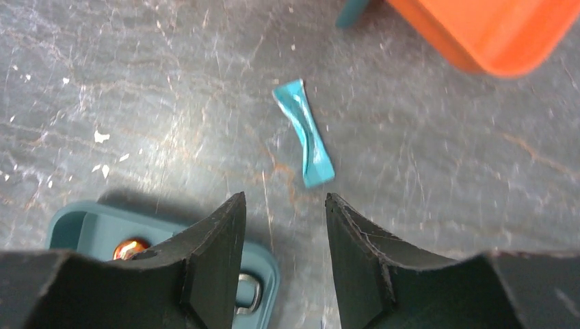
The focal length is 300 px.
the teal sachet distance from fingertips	2.9 inches
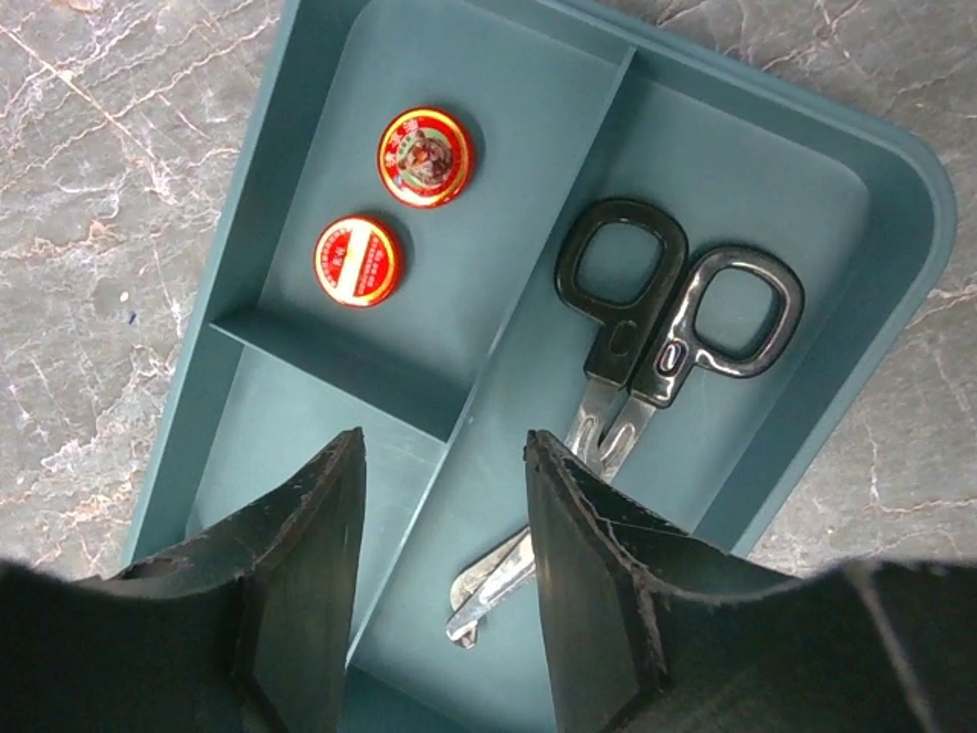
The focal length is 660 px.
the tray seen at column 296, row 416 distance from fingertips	3.0 inches
